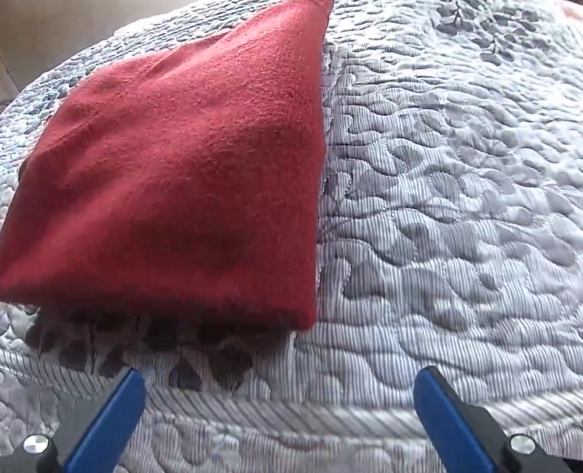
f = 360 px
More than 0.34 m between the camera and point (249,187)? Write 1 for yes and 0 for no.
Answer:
0
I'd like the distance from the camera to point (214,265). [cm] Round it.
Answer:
16 cm.
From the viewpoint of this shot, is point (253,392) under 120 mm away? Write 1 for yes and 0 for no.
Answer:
0
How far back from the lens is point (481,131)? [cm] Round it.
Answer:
23 cm.
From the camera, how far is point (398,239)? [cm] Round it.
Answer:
19 cm.
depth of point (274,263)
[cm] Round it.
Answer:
16 cm.
